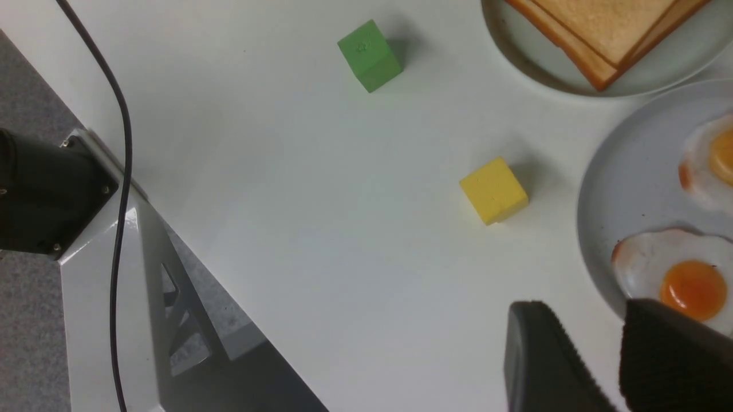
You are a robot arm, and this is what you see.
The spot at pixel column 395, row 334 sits 15.9 inches from the camera.
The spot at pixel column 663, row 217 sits 13.9 inches from the camera.
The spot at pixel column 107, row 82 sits 21.3 inches from the camera.
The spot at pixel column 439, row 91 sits 16.7 inches from the camera.
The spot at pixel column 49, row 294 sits 67.0 inches from the camera.
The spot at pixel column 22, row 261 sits 69.6 inches from the camera.
